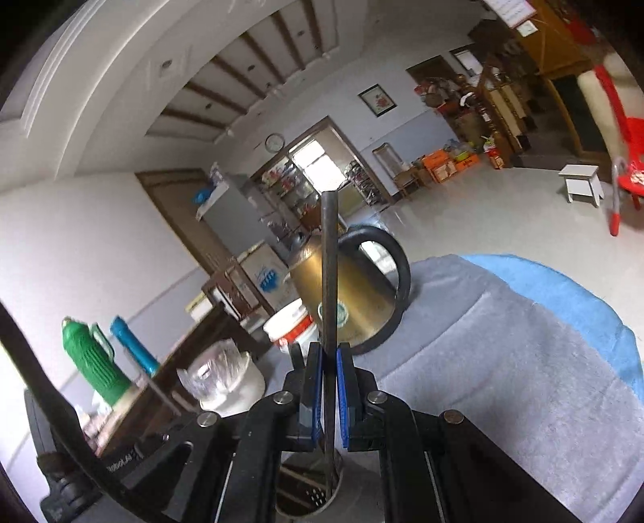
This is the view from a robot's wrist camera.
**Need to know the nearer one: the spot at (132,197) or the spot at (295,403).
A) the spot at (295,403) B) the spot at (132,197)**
A

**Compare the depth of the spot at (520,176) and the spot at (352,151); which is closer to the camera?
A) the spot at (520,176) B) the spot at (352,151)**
A

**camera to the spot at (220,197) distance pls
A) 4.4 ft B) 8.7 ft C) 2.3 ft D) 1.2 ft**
B

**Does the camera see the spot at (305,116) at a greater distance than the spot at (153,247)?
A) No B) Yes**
B

